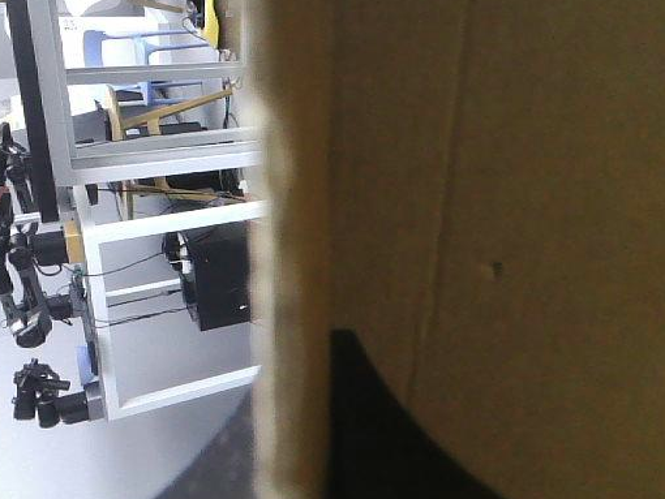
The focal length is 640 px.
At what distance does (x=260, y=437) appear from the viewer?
8.3cm

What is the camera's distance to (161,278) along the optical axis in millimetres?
2596

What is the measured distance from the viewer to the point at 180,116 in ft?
11.84

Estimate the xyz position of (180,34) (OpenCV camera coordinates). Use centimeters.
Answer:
(-86.2, -122.3, 357.6)

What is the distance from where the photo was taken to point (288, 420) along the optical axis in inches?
3.44

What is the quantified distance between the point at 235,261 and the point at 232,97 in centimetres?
164.4

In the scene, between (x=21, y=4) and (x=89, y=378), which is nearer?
(x=21, y=4)

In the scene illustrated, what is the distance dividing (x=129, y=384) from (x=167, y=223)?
3.968 feet

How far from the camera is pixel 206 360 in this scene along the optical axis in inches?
115.91

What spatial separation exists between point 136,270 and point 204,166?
0.86 m

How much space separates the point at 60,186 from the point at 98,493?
1406mm

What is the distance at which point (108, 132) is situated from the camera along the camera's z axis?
3.40 metres

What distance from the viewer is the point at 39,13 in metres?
1.50

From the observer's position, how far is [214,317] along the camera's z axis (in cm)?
218.0

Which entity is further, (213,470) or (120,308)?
(120,308)

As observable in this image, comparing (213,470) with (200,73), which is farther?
(200,73)

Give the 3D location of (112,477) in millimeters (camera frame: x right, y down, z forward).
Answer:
(-877, 908, 2626)

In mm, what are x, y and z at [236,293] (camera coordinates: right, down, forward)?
(-325, 150, 2188)

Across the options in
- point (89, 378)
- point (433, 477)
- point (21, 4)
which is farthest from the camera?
point (89, 378)

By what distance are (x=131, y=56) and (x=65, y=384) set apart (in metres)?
2.15

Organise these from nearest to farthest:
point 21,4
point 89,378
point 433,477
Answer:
1. point 433,477
2. point 21,4
3. point 89,378

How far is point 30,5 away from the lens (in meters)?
1.48

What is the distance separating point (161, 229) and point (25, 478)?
1389mm
